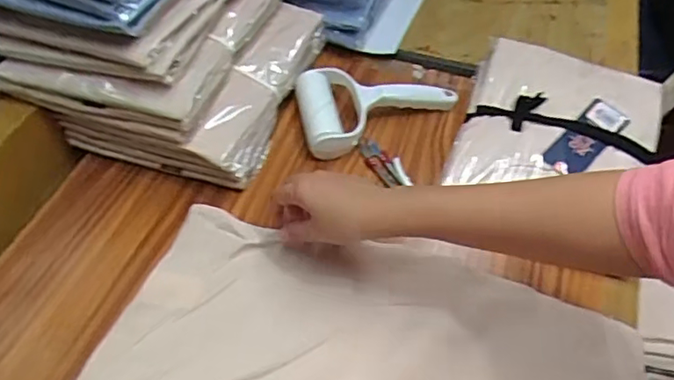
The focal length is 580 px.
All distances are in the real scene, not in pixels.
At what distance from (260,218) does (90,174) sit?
0.621 ft

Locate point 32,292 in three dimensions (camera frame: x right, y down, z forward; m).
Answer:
(-0.294, 0.099, 0.593)

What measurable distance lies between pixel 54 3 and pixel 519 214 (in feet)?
1.442

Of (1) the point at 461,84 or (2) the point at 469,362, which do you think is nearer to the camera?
(2) the point at 469,362

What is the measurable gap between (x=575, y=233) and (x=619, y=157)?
0.239m

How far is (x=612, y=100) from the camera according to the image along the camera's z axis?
2.146 feet

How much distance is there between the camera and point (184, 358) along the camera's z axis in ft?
1.710

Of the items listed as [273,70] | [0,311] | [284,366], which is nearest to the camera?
[284,366]

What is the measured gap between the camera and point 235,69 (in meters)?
0.658

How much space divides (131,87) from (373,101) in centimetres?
26.2

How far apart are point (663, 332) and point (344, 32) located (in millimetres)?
585

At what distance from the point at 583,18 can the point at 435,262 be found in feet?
1.606

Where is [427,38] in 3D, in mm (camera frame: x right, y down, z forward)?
(125, -209, 794)

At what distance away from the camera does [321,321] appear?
1.777 feet

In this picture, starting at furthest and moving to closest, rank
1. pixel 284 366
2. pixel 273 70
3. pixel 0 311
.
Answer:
pixel 273 70 → pixel 0 311 → pixel 284 366

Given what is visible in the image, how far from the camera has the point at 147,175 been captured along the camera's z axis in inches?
26.06

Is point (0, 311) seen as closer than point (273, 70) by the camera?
Yes

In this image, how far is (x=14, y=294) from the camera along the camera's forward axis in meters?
0.590

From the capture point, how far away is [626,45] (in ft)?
2.517

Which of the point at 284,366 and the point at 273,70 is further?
the point at 273,70

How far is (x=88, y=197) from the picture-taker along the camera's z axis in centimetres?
64.5

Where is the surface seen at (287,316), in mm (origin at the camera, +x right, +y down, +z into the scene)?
(-45, 117, 546)

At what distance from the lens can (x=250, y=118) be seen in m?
0.636
